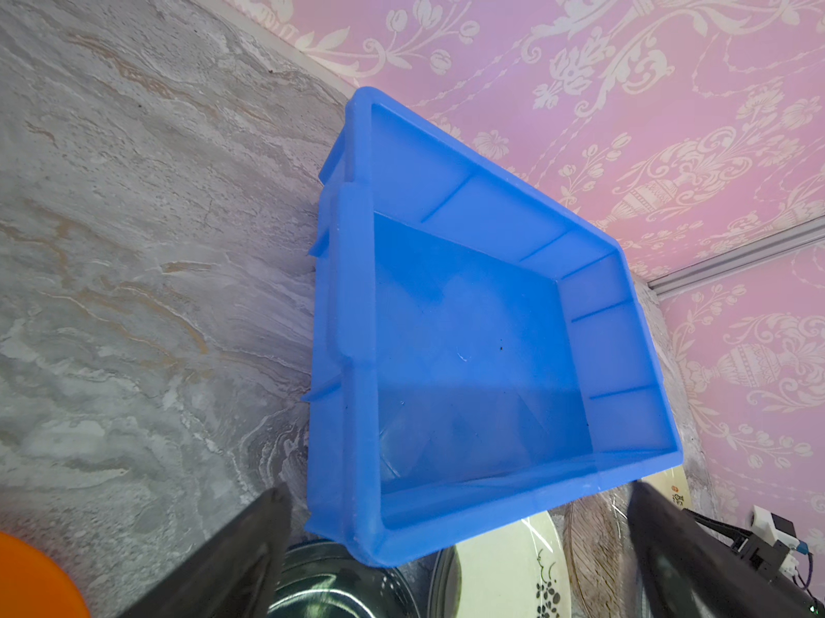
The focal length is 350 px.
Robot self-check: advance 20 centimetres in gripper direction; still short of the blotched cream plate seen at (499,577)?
no

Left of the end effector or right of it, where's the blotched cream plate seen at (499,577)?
Right, I think.

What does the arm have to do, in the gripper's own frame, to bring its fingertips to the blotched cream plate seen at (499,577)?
You'd move 3.2 centimetres to the right, 21.9 centimetres down and 9.3 centimetres forward.

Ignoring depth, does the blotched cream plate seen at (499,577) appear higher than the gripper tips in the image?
No.

